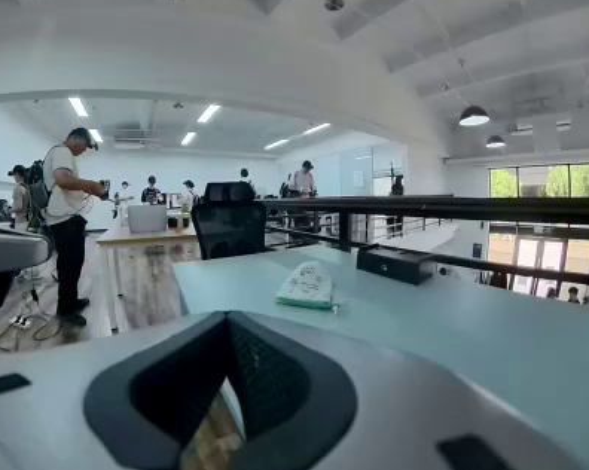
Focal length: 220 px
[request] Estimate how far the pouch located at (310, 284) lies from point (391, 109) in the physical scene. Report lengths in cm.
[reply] About 492.5 centimetres.
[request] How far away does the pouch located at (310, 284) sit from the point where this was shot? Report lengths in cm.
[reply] About 67.5 centimetres.
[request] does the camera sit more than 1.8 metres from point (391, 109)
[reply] Yes.
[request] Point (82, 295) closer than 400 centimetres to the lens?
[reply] Yes.
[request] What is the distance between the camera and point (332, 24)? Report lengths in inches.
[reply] About 109.9 inches.
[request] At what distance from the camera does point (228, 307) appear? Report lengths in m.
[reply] About 0.568 metres.
